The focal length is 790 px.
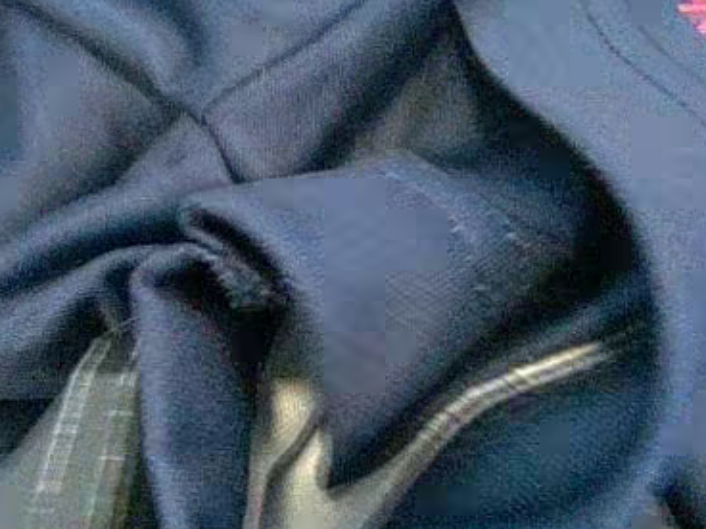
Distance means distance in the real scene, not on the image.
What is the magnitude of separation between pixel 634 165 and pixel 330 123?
0.128ft

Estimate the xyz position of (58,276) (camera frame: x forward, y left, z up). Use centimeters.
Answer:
(8.8, 3.4, -0.1)

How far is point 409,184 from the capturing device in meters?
0.079

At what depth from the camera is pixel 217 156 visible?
3.76 inches

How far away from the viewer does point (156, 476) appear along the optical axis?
0.069m

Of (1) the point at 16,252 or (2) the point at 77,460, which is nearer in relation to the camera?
(2) the point at 77,460

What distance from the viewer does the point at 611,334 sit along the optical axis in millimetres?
76

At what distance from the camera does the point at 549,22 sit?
3.78 inches

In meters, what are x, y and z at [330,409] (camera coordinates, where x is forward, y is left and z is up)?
(0.076, 0.002, -0.014)

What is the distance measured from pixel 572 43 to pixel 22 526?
77 mm

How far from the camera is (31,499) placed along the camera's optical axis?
0.065 m

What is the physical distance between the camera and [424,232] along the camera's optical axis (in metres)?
0.077

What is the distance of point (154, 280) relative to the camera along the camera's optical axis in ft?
0.246

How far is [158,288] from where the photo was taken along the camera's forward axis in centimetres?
7.6

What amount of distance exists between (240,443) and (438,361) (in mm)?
22

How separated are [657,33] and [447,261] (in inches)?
1.64

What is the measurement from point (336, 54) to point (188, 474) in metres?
0.056

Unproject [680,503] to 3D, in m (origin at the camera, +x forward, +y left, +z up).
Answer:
(0.075, -0.029, -0.022)

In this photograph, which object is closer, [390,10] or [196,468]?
[196,468]

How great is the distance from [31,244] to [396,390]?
0.160 ft
